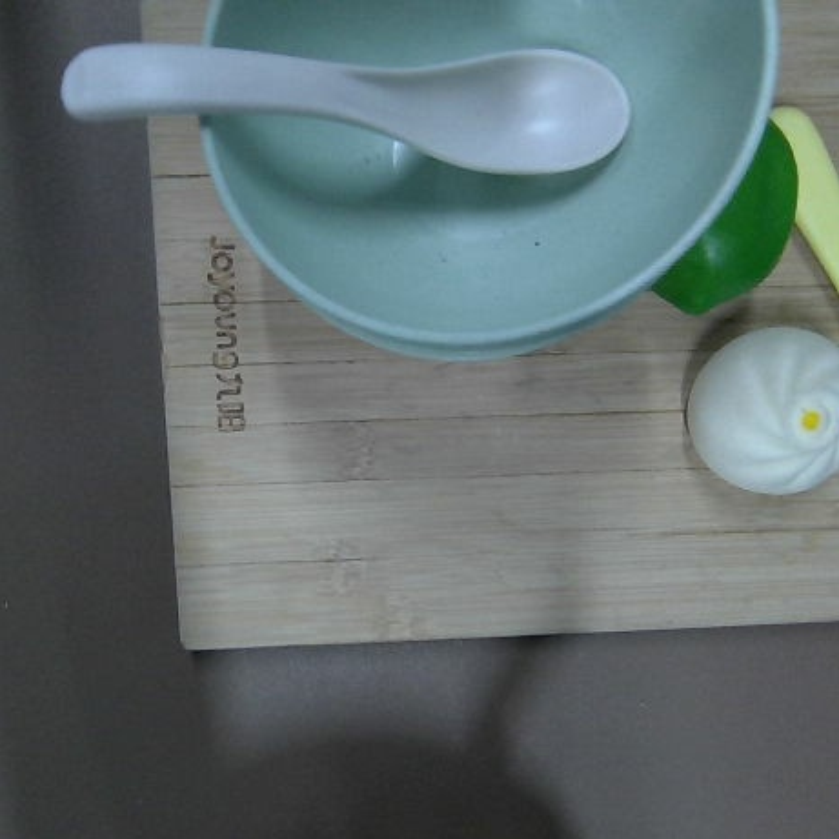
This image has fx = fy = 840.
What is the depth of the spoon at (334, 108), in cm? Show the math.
Actual span ≈ 15.0 cm
Edge pixels: (64, 105), (628, 113)
Span in the image = √((628 − 64)² + (113 − 105)²) = 564 px
Depth = focal length × actual span / span in the image = 840 × 15.0 / 564 = 22.3 cm
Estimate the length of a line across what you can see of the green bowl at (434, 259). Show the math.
Actual span ≈ 12.1 cm
Edge pixels: (215, 180), (739, 180)
Span in the image = 739 − 215 = 524 px
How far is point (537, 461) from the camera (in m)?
0.32
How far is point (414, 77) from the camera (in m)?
0.23
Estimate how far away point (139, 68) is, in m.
0.20
